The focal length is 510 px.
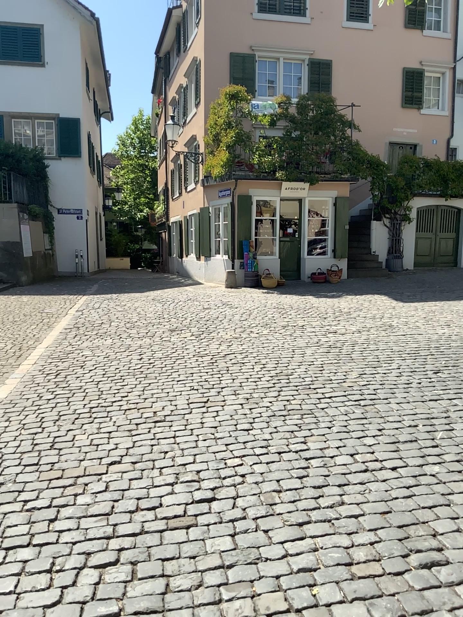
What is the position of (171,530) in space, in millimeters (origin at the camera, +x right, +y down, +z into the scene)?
(-327, 1193, 2744)

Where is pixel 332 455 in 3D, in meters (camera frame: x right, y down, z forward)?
(0.69, 1.03, 3.56)

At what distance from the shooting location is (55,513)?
2.94 metres

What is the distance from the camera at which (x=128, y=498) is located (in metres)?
3.09

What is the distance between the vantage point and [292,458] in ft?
11.6

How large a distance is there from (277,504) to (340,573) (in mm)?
660

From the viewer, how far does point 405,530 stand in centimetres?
267

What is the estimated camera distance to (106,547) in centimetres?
262

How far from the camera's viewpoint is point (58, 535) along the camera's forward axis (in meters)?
2.72

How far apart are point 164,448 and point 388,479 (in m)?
1.61

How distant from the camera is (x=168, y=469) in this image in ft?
11.4

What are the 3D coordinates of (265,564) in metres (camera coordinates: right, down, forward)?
(0.16, 1.22, 2.44)

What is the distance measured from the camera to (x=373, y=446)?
367 cm

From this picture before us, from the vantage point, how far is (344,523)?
2750 mm
